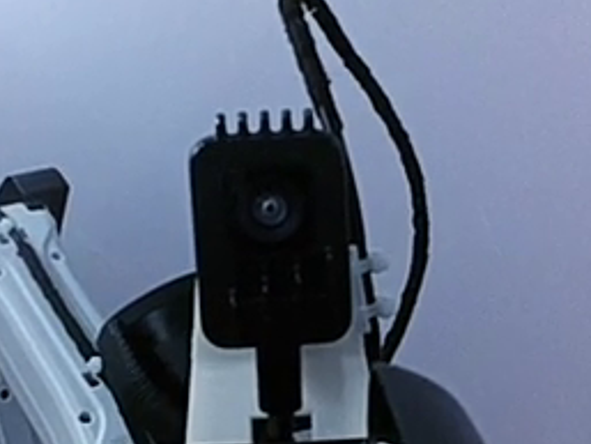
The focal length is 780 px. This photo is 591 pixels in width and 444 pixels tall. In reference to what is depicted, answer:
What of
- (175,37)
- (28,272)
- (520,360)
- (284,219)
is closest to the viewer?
(284,219)

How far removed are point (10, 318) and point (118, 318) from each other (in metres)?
0.117

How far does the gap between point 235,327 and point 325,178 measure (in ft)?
0.129

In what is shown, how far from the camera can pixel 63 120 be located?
27.01 inches

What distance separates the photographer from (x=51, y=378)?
335mm

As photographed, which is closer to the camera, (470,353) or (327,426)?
(327,426)

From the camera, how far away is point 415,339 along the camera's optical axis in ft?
2.381

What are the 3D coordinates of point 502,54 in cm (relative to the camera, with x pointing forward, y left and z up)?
(71.4, -19.6, 16.1)

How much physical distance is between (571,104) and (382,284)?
10.04 inches

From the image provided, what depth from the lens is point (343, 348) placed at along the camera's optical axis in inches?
7.33

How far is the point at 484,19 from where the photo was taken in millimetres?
711

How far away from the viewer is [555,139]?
0.724 metres

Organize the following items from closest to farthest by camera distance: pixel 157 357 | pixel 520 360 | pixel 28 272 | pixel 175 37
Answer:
pixel 157 357 < pixel 28 272 < pixel 175 37 < pixel 520 360

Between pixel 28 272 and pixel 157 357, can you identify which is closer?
pixel 157 357

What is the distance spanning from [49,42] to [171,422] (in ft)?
1.703

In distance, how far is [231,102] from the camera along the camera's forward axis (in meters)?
0.697

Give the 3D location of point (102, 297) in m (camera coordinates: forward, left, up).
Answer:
(0.701, 0.178, -0.069)

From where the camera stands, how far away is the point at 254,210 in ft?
0.572

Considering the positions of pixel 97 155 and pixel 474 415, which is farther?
pixel 474 415

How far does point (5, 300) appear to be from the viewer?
1.170ft

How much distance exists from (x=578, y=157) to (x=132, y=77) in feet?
1.407

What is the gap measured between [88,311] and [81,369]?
0.147ft

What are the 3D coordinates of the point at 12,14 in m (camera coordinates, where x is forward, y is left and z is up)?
(0.675, 0.260, 0.195)
